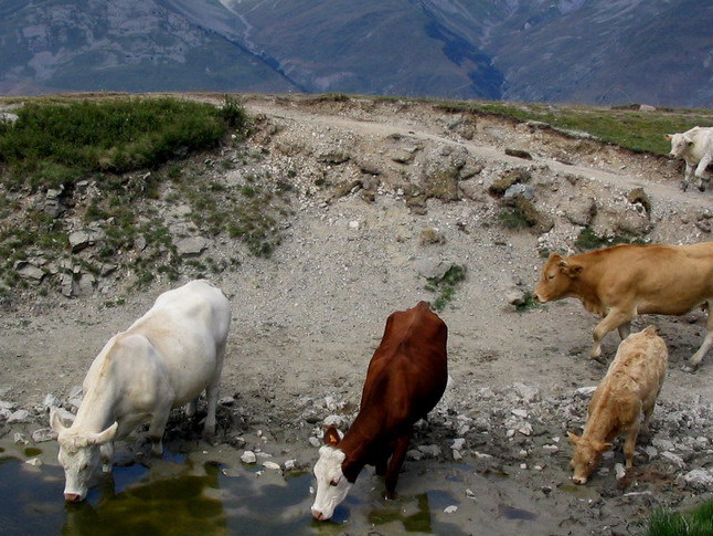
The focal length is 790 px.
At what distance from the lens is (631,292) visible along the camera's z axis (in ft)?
49.6

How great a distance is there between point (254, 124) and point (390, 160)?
14.5 ft

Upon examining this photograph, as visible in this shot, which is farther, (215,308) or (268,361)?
(268,361)

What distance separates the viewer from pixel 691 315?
1784 cm

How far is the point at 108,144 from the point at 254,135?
14.8 feet

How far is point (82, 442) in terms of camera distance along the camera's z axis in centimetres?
956

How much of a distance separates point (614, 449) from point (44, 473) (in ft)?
26.8

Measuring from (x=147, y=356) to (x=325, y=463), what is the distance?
2872 mm

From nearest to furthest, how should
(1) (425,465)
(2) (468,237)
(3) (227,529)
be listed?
(3) (227,529) < (1) (425,465) < (2) (468,237)

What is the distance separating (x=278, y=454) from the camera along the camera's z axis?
11.6 meters

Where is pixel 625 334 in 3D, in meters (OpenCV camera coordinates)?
(5.08, 1.26, 15.64)

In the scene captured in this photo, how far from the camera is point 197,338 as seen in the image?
37.6ft

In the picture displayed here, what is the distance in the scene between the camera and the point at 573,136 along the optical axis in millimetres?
26620

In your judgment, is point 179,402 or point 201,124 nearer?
point 179,402

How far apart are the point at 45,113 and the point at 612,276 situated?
16.1 metres

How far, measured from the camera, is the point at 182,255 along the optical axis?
18.8 metres

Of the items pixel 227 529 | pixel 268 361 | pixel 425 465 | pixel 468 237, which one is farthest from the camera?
pixel 468 237

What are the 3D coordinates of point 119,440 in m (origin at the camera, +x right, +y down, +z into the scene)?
(-3.32, 2.42, 10.82)

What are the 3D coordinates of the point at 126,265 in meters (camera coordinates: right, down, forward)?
(-5.43, -0.05, 18.16)

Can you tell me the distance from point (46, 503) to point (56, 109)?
15.5 metres

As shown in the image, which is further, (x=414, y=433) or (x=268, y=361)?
(x=268, y=361)

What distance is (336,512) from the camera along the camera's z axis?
9.99 m

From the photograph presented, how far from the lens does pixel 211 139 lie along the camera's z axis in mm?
22495
